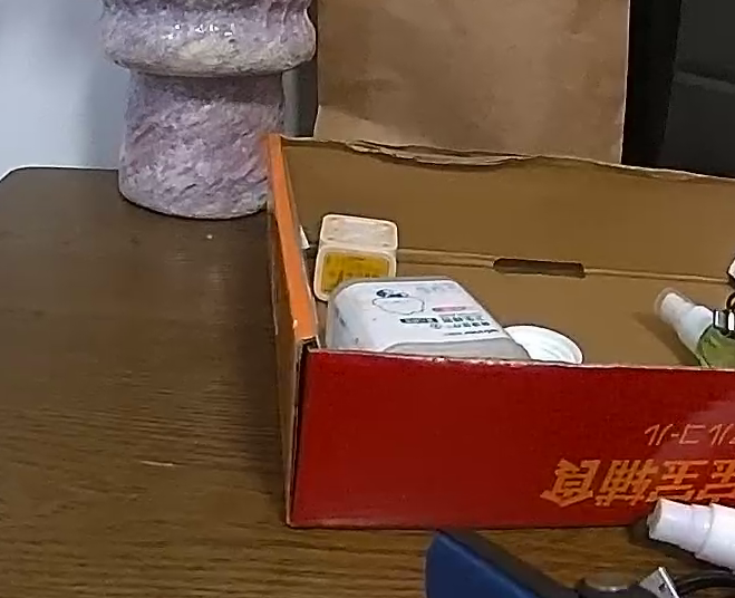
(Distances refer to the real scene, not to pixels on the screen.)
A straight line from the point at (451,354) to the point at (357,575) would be 91 millimeters long.
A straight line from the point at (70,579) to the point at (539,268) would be 339 millimeters long.
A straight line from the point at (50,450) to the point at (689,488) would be 238 millimeters long.
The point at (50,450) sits 289 millimeters from the camera.
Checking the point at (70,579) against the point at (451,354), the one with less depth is the point at (70,579).
